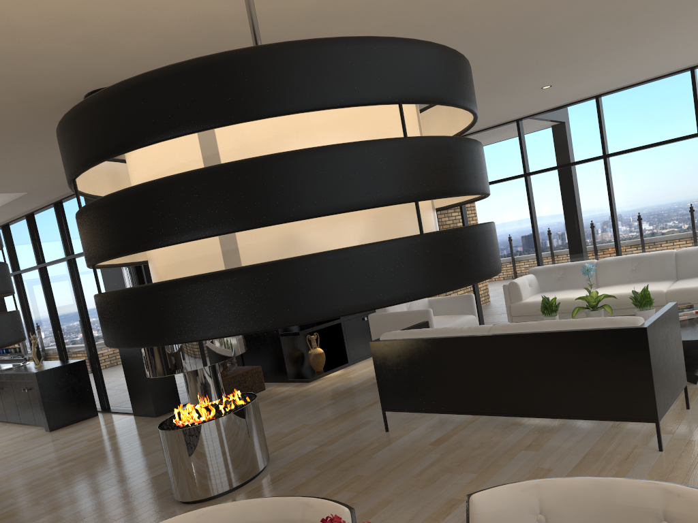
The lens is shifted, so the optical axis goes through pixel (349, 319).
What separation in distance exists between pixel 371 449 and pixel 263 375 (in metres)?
3.57

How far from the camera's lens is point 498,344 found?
405 centimetres

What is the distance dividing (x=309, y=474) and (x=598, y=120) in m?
5.49

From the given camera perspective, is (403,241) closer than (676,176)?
Yes

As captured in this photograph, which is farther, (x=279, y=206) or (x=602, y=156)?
(x=602, y=156)

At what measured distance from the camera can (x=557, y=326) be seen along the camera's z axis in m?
3.82

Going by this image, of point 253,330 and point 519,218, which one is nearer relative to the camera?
point 253,330

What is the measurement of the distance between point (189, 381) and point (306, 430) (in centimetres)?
140

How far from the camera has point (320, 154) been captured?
22.2 inches

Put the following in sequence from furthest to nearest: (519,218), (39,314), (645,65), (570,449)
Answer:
(39,314)
(519,218)
(645,65)
(570,449)

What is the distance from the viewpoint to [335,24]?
3384 mm

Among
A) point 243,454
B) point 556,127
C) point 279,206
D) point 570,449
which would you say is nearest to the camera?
point 279,206

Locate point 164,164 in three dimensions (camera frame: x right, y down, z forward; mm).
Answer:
(-203, -171, 664)

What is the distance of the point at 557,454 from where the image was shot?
3.76 meters

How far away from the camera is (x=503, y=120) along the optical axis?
7.60 m

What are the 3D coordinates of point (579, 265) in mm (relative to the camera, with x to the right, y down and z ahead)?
(2768, -640, 7240)

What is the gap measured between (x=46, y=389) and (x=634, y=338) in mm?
6488

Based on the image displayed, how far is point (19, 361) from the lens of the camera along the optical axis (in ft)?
26.7

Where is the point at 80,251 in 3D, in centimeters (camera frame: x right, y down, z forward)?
(-333, -84, 746)

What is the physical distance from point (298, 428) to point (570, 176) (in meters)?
4.67

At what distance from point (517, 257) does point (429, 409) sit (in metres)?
4.21

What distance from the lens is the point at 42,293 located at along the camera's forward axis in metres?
8.36

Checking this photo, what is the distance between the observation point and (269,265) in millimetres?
570
